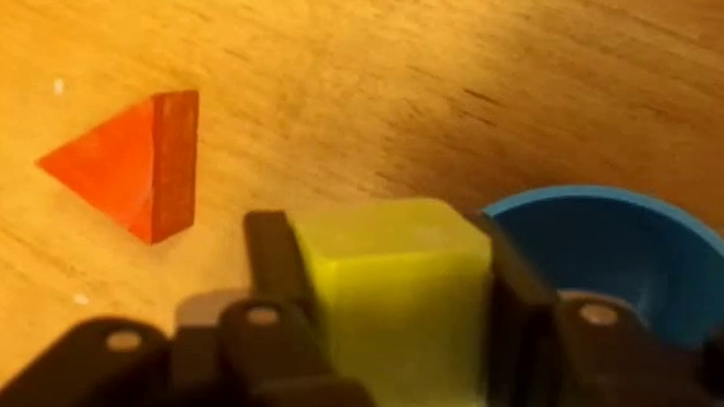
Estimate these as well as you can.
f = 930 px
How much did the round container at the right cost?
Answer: Can't tell from the photo.
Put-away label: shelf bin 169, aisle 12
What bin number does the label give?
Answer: The label gives bin number 169.
Out of pixel (315, 65) and pixel (560, 384), which one is the farther away?
Answer: pixel (315, 65)
Say the depth of the yellow block at (403, 316). (in millimeters)
Answer: about 150 millimetres
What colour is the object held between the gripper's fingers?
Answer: Yellow.
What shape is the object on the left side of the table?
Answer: A triangular wedge.
Determine the distance from the yellow block at (403, 316) to pixel (176, 398). (in millimeters)
Answer: about 46 millimetres
